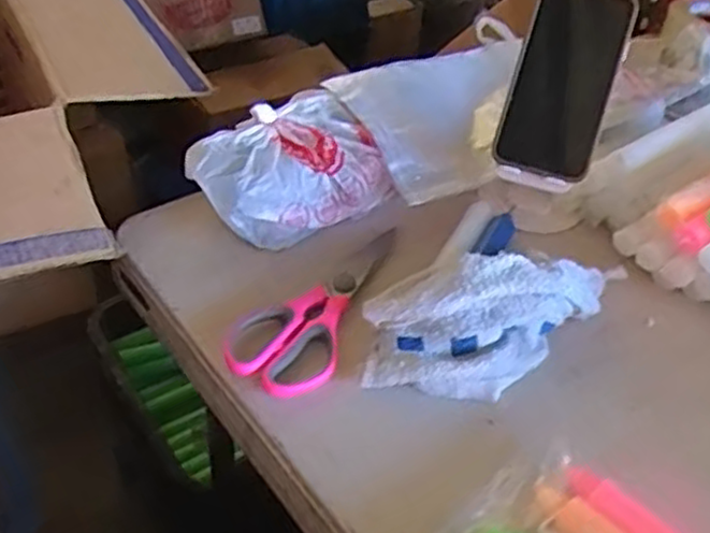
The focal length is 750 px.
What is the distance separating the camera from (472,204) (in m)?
0.66

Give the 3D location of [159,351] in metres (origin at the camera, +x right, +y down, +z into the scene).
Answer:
(-0.278, 0.121, 1.067)

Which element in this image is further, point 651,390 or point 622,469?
point 651,390

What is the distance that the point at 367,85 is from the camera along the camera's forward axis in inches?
26.80

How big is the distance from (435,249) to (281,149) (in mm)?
151

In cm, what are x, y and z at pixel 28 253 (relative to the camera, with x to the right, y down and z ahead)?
(-23.4, -1.0, 53.3)

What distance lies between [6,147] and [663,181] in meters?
0.53

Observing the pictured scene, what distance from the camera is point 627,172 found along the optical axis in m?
0.64

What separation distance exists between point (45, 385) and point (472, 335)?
96.1 cm

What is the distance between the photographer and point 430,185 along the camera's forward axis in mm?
639

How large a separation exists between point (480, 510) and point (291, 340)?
17.4 centimetres

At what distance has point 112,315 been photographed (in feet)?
3.58

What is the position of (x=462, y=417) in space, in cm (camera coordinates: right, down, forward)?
(7.2, 10.0, 50.9)

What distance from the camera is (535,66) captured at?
64.1 centimetres

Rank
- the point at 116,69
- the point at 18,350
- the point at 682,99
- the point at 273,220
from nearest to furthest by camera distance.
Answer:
the point at 273,220
the point at 682,99
the point at 116,69
the point at 18,350

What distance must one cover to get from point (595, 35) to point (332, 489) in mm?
428

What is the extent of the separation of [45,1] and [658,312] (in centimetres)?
67.5

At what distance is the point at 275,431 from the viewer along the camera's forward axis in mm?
496

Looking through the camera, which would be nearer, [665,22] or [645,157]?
[645,157]

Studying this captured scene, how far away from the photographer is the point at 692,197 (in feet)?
1.90

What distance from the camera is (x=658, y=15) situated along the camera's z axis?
41.39 inches

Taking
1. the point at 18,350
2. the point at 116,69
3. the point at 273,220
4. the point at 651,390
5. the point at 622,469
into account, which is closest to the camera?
the point at 622,469

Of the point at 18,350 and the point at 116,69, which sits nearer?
the point at 116,69
